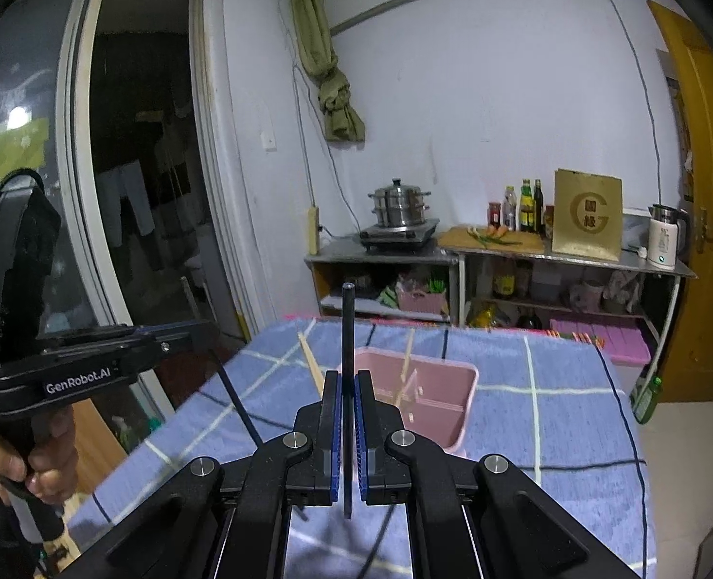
Point (495, 288) is at a depth of 1.42 m.
Out of point (329, 333) and point (302, 266), the one further from the camera is point (302, 266).
In this image, the depth of point (418, 305) is roughly 1.31 m.
Point (396, 523) sits 0.25 m from the camera.
The image puts point (185, 87) at a depth of 1.73 m.
The z-distance from the camera to point (353, 230) is 1.82 m.
